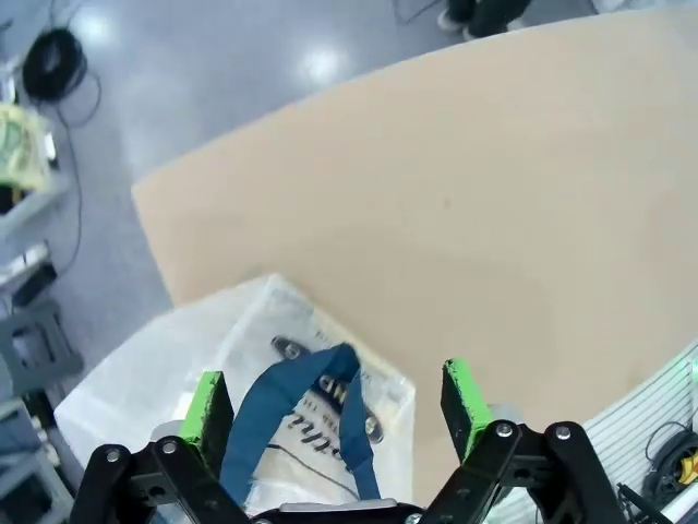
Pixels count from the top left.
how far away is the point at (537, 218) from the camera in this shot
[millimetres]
around 485 mm
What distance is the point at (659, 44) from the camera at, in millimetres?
around 444 mm
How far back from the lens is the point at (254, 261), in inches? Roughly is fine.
around 19 in
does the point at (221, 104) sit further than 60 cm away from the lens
yes
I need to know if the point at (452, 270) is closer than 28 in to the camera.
yes
